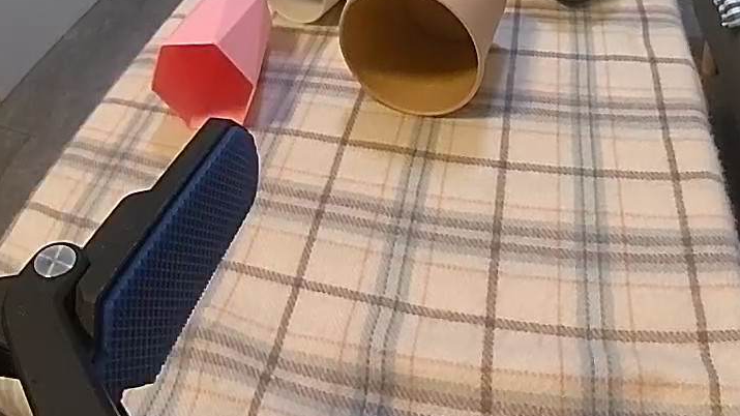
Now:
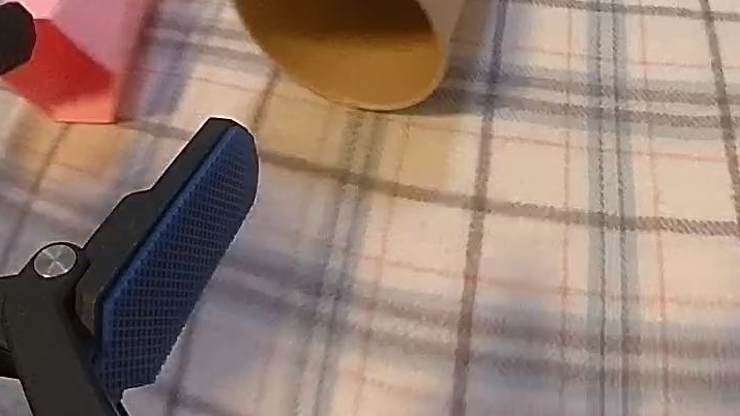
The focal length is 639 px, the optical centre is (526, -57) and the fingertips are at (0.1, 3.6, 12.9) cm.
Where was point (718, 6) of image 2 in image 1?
[660, 55]
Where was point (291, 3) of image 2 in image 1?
[379, 47]
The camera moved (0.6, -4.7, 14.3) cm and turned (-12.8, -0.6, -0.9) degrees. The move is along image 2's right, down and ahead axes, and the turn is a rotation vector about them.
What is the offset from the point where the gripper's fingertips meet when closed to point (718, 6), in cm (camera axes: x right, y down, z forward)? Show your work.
Same point in image 1: (660, 55)
Lens distortion: small
With the camera's turn undone = (660, 55) rotated by (12.8, 0.6, 0.9) degrees = (664, -87)
Shift in y = -87 − 6 = -93 px
Pixels from centre = -87 − (-57) = -30 px
Depth = (focal length × move down − pixels from centre × move ahead) ÷ shift = (639 × (-4.7) − (-30) × 14.3) ÷ (-93) = (-3003.3 − (-429)) ÷ (-93) = -2574.3 ÷ (-93) = 27.7 cm
Right of the camera ≈ 8.6 cm
Down from the camera ≈ 2.8 cm
Offset = (right, down, depth) − fingertips = (8.6, 2.8, 27.7) − (0.1, 3.6, 12.9) = (8.5, -0.8, 14.8) cm
If I closed now, would that point be between the fingertips? no
